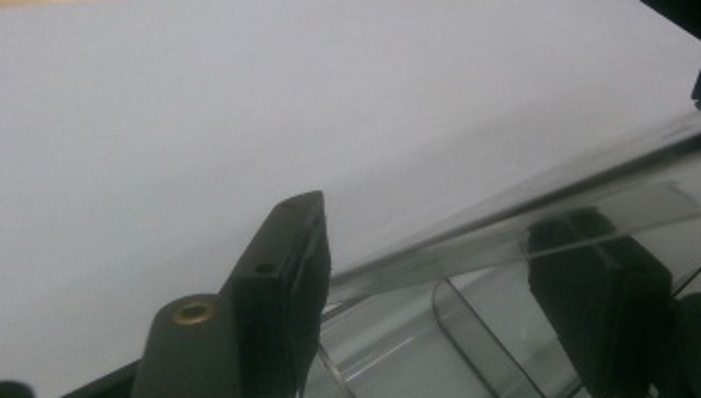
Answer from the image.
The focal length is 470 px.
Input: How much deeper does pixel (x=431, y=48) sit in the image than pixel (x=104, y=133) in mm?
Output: 99 millimetres.
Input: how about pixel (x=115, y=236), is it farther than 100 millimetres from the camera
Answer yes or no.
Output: Yes.
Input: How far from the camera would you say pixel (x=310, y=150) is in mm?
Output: 243 millimetres.
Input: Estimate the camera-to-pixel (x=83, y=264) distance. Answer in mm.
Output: 184 millimetres.
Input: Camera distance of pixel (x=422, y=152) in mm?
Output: 257 millimetres.
